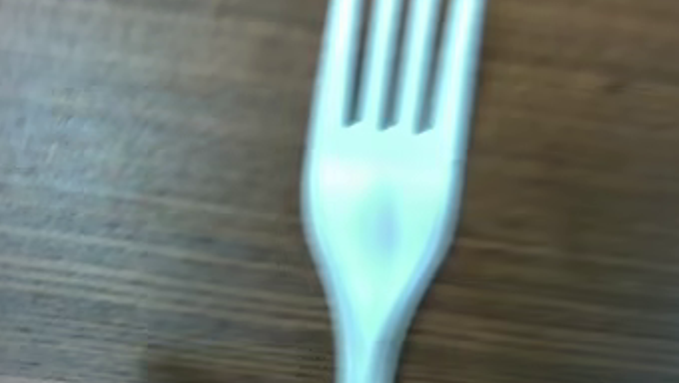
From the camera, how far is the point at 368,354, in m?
I'd estimate 0.114 m.
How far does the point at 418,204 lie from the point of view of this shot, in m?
The depth is 0.114 m.
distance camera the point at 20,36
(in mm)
The point at 20,36 sits about 117 mm away.
